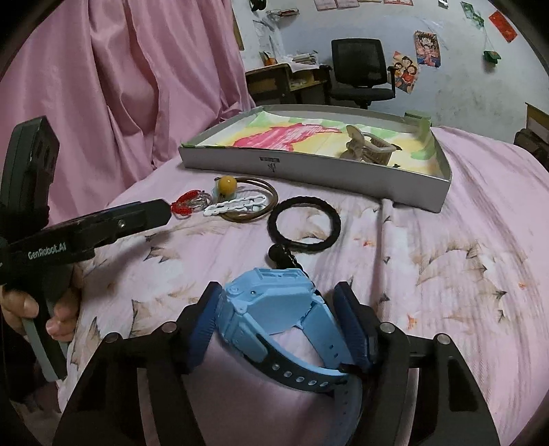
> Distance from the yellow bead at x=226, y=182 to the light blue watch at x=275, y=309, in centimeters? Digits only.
13.1
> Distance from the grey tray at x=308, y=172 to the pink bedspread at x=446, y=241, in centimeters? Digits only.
14.0
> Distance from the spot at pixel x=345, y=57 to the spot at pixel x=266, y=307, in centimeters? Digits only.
199.6
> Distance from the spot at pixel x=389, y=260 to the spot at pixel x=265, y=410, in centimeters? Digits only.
11.1
